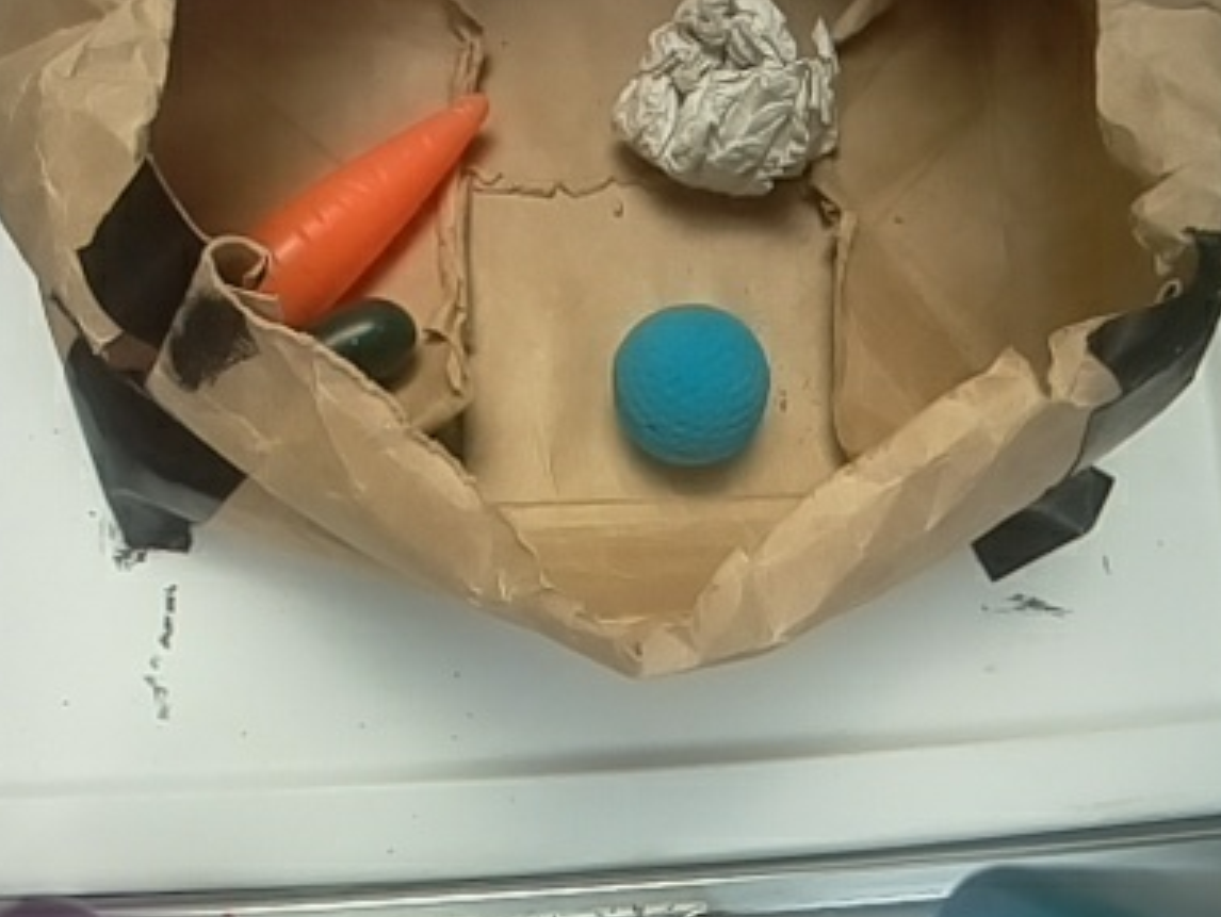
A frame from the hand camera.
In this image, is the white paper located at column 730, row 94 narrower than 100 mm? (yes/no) Yes
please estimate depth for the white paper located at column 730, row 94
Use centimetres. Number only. 26.0
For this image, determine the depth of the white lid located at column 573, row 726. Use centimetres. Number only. 28.2
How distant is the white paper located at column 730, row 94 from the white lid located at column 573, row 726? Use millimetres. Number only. 167
